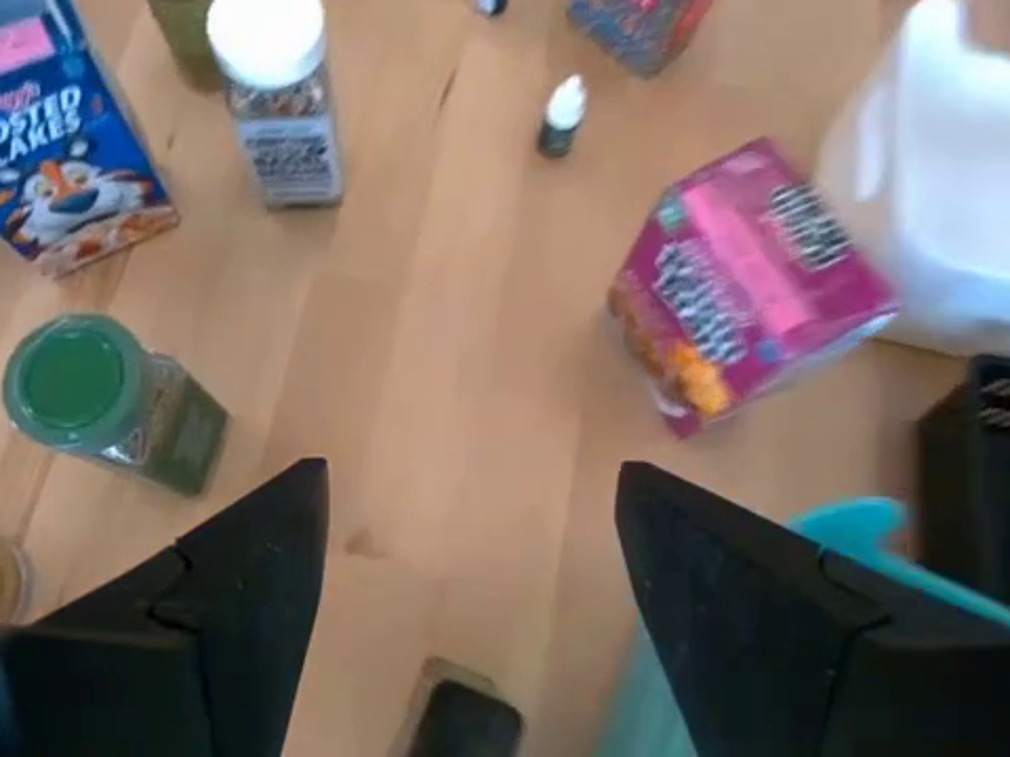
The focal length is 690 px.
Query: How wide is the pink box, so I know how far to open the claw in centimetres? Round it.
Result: 7
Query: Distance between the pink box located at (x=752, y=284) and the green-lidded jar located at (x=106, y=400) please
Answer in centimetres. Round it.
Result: 20
